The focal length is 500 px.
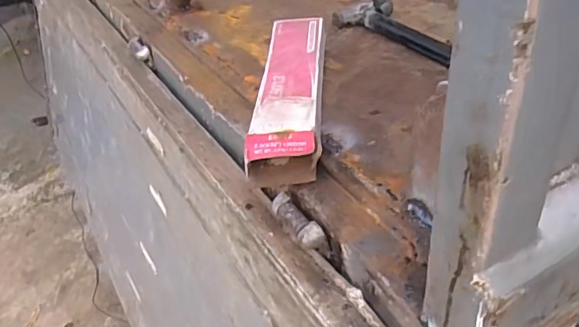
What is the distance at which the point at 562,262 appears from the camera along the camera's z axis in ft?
1.07

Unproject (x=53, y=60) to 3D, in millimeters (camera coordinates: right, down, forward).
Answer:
(-770, -334, 1621)

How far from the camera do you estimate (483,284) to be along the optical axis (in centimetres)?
30.7

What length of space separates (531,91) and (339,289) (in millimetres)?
267

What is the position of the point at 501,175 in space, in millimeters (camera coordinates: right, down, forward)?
(111, 6, 260)

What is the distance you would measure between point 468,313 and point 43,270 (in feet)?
6.61

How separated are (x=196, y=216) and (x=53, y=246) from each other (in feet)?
5.24

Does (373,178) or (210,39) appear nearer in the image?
(373,178)

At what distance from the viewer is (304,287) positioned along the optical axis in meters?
0.49

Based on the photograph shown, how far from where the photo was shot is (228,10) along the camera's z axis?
937 millimetres

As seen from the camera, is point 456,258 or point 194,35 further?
point 194,35

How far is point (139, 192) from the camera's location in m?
0.98

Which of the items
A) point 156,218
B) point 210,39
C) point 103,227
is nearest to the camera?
point 210,39

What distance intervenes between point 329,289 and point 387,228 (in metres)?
0.08

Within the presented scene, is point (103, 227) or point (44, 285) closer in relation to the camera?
point (103, 227)

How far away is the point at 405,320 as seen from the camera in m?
0.41

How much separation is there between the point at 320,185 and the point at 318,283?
0.355 ft

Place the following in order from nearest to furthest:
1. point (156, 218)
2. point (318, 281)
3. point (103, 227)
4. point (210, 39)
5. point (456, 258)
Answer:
1. point (456, 258)
2. point (318, 281)
3. point (210, 39)
4. point (156, 218)
5. point (103, 227)

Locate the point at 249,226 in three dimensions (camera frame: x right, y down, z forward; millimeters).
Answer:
(-45, 71, 562)

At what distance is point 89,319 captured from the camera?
5.864 feet

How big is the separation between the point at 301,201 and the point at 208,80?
0.30m

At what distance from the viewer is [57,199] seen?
2.24m

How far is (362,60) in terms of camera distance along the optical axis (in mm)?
723
